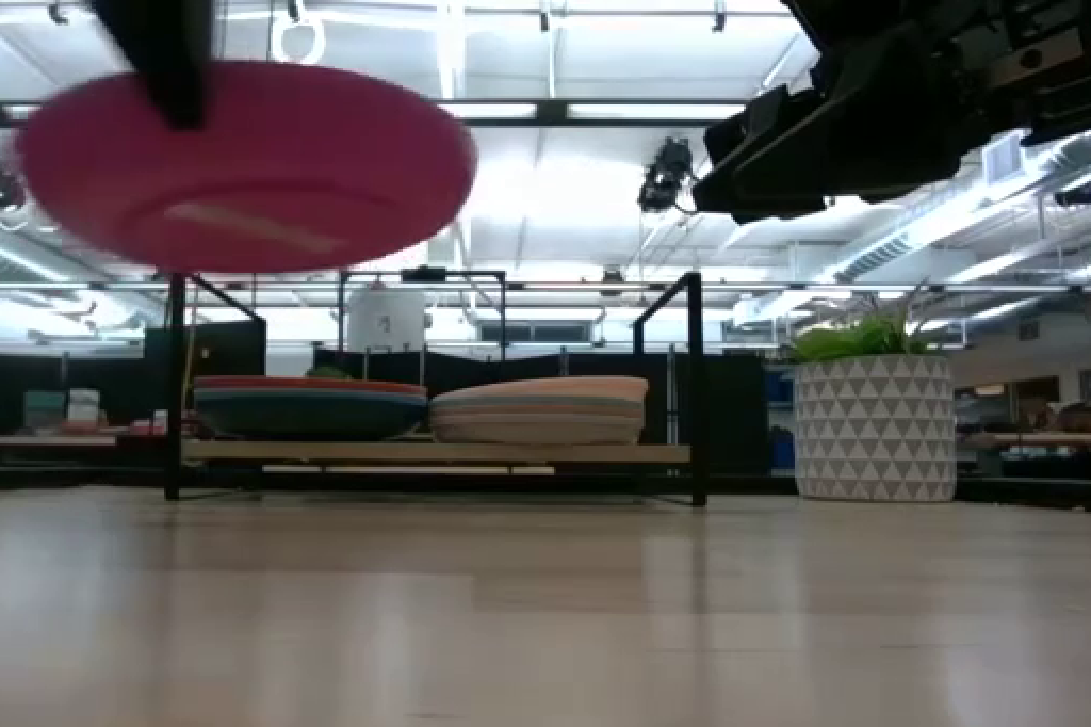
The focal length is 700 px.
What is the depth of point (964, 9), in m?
0.277
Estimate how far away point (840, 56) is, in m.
0.319
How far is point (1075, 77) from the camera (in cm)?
23.3
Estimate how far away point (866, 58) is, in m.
0.264
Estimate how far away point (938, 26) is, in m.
0.274
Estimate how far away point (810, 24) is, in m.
0.315
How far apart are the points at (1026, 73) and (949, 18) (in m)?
0.056
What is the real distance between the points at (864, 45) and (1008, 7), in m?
0.044
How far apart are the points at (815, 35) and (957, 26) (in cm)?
5.7
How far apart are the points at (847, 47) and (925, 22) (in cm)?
4.1
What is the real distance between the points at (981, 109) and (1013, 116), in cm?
5.9
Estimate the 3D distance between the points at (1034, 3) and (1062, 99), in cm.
3.4
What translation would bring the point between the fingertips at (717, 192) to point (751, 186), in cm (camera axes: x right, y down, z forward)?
0.8, 0.2, -1.5
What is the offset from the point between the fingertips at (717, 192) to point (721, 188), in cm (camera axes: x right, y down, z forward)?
0.7, -0.6, 1.5
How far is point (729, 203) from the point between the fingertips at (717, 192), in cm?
2.0
